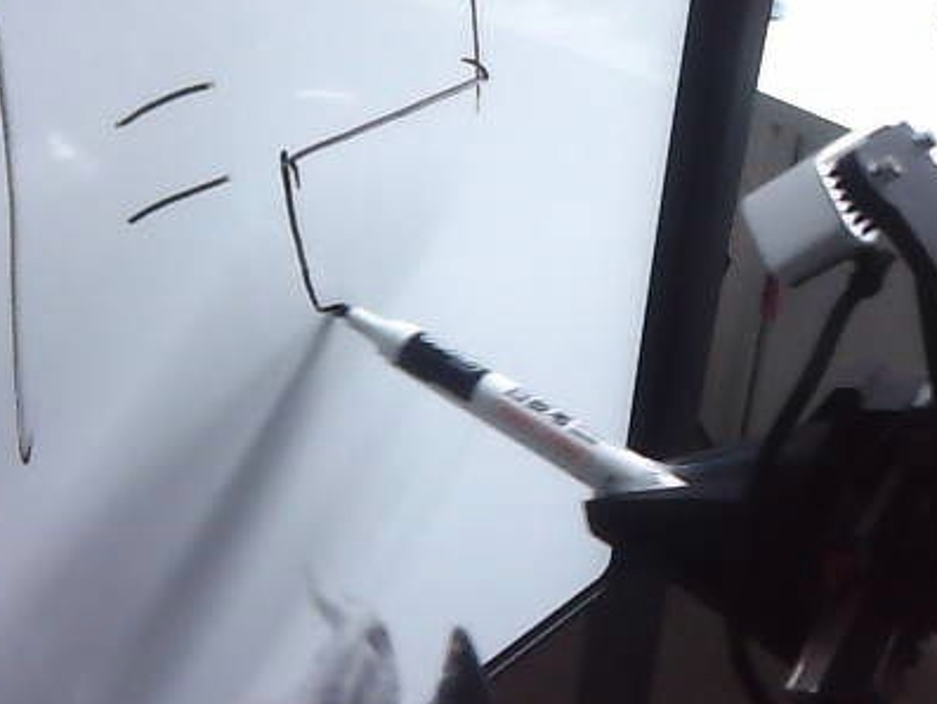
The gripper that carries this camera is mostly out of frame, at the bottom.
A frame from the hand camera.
[request] depth from camera for the marker pen
(Unit: cm) A rough figure will do. Format: JSON
[reply] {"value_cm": 32}
[request] Is the fingertip distance to the whiteboard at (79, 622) shorter than 53 cm? Format: JSON
[reply] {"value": true}
[request] How far do I need to slide sideways to line up with the marker pen? (Unit: cm) A rough figure will do. Format: JSON Positive means right.
[reply] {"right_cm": 2}
